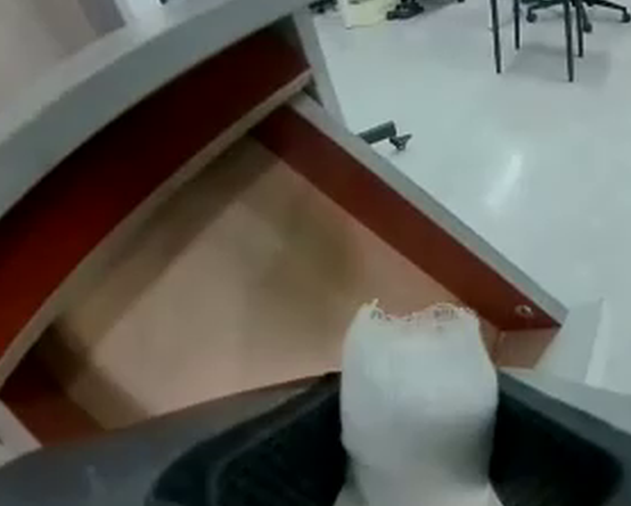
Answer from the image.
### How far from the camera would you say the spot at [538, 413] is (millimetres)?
63

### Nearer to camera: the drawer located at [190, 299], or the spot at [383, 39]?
drawer located at [190, 299]

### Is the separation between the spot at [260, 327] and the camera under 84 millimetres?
no

